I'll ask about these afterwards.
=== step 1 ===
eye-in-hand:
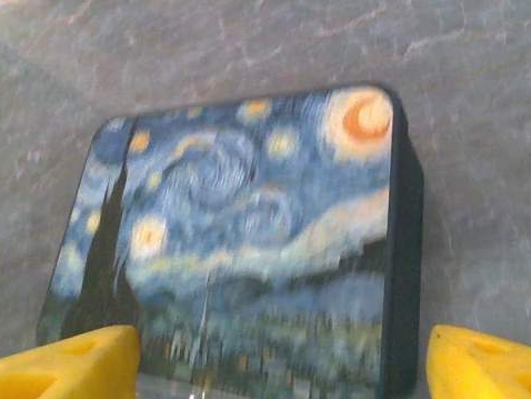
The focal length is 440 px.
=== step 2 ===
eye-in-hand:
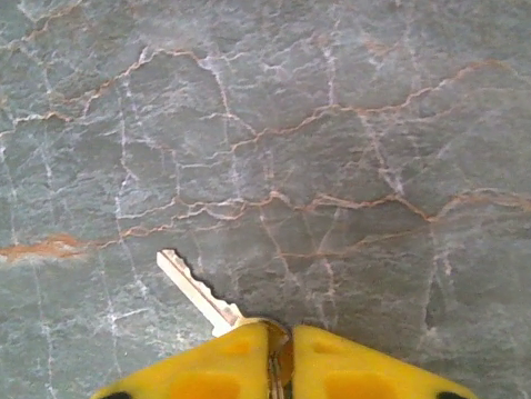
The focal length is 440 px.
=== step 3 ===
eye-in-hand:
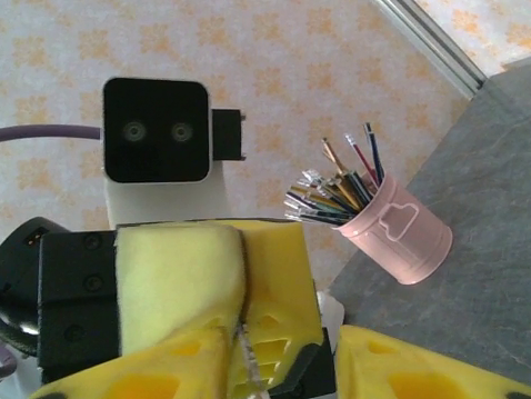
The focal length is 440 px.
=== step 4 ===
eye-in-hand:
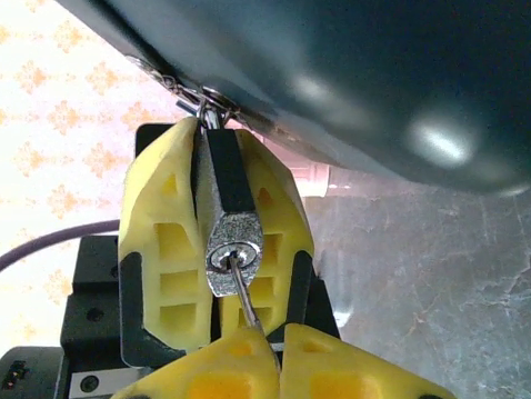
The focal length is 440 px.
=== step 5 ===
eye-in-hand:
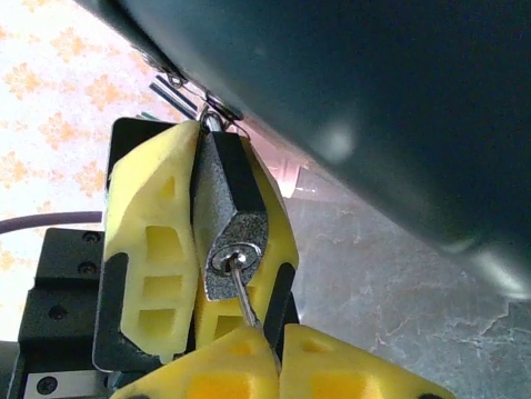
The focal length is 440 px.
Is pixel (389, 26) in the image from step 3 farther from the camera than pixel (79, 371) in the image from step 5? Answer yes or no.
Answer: Yes
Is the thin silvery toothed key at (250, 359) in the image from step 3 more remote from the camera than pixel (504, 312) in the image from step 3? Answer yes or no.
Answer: No
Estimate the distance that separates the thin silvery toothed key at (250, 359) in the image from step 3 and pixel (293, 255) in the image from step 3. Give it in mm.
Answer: About 26 mm
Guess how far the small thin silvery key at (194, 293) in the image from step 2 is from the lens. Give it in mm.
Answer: About 99 mm
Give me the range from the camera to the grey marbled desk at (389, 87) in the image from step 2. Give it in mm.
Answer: About 88 mm
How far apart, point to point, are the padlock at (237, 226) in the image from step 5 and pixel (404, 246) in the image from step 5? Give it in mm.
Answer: About 146 mm
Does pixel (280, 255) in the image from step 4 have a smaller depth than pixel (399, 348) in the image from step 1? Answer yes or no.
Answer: Yes
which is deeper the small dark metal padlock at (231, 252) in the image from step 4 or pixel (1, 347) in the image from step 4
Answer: Pixel (1, 347) in the image from step 4
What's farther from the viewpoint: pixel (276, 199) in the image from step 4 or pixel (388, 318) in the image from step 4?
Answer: Pixel (388, 318) in the image from step 4
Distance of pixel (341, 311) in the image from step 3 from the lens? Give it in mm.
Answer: About 580 mm
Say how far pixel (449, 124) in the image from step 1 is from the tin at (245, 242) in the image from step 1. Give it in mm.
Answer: About 134 mm
